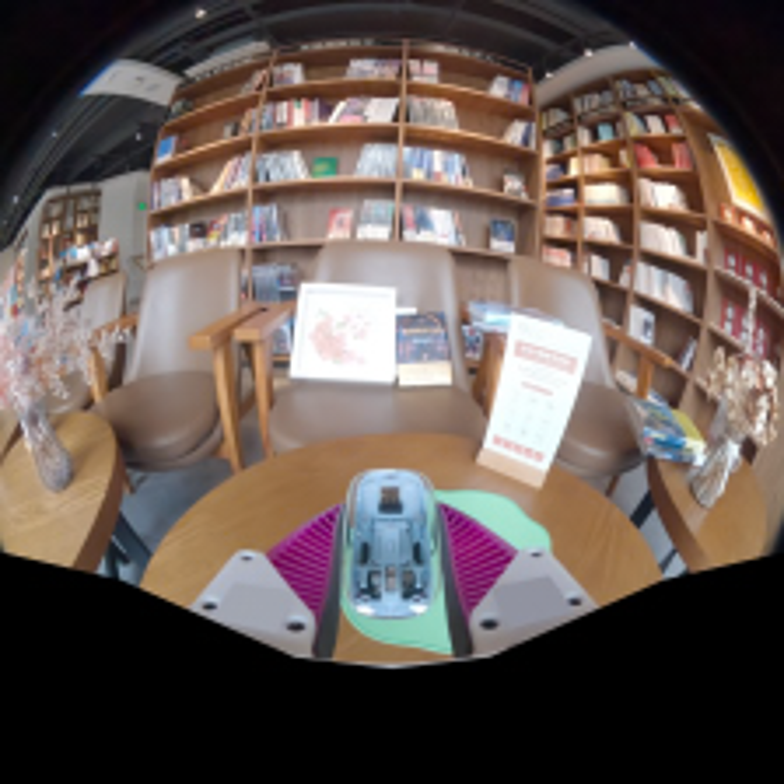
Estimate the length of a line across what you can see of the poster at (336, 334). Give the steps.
True size: about 28.6 cm
Edges: (295, 334), (393, 334)
Apparent size = 393 - 295 = 98 px
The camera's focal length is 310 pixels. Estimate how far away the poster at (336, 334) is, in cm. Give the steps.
Distance from the camera = focal length * true size / apparent size = 310 * 28.6 / 98 = 90.5 cm
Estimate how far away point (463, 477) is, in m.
0.397
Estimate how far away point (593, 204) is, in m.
1.962
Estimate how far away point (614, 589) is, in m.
0.211
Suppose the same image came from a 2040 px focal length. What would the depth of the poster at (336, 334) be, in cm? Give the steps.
Distance from the camera = focal length * true size / apparent size = 2040 * 28.6 / 98 = 595.3 cm
